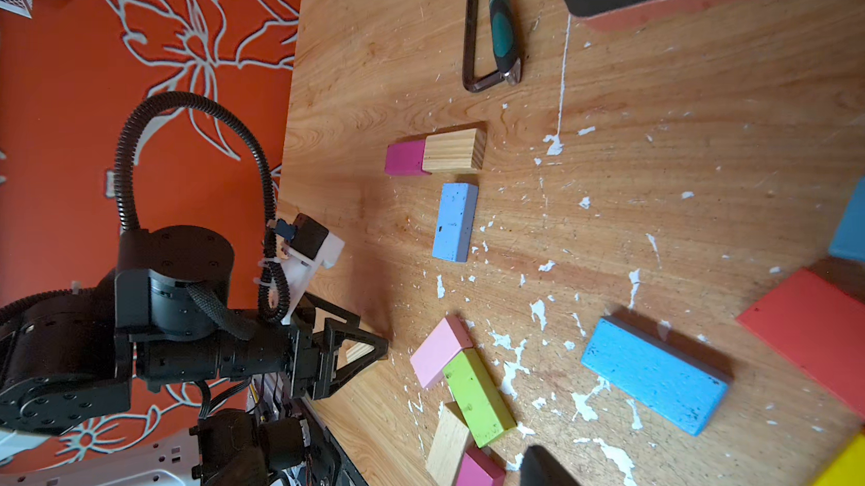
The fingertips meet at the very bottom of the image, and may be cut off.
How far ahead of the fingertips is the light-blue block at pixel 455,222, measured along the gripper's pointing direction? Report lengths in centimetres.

21.1 centimetres.

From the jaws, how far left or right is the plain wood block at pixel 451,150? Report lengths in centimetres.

4.6 centimetres to the right.

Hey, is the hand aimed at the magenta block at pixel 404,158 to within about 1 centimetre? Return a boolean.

False

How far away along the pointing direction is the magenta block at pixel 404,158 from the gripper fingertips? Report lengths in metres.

0.291 metres.

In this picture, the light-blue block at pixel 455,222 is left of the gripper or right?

Right.

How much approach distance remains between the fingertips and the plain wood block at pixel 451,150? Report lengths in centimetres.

24.5 centimetres.

